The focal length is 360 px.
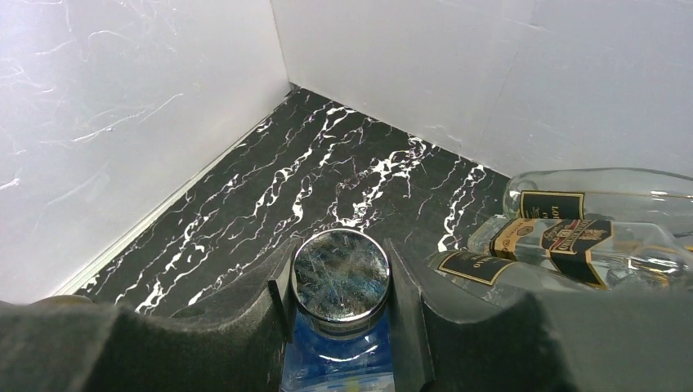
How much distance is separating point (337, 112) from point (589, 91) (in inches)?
15.55

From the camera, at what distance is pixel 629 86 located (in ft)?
1.26

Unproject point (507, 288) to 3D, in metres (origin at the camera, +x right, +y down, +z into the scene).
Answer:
(0.148, 0.083, 0.327)

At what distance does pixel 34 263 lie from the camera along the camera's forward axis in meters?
0.49

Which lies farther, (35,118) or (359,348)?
(35,118)

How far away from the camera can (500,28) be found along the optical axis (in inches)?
16.57

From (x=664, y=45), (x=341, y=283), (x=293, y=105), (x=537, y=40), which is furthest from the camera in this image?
(x=293, y=105)

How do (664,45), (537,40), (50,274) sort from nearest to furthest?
(664,45) → (537,40) → (50,274)

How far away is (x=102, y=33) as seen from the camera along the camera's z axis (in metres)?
0.42

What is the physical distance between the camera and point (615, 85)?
1.281ft

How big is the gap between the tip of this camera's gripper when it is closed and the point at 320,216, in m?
0.39

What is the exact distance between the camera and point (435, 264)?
415 millimetres

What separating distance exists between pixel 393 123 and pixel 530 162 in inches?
9.24

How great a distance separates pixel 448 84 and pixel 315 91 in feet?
0.94

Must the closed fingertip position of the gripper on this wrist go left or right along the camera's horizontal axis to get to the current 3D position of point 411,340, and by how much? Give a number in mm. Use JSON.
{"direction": "right", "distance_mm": 27}

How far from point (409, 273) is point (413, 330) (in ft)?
0.05

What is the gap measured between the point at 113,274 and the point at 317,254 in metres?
0.49

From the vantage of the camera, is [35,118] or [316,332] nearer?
[316,332]

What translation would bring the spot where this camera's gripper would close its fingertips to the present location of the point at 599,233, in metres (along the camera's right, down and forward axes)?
(0.245, 0.014, 0.181)

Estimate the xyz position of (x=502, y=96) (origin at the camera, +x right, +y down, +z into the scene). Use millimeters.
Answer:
(211, -140, 478)

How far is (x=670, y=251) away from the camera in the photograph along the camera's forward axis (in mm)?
287

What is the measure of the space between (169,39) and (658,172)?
0.61m

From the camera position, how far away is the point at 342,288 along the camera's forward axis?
0.12m

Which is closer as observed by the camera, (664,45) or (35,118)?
(664,45)

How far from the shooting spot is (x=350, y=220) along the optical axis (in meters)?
0.53

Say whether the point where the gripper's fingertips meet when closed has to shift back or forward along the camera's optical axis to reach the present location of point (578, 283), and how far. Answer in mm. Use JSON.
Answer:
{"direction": "forward", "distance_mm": 149}

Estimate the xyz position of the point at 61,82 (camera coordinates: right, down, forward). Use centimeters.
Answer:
(-33.7, -13.8, 41.4)
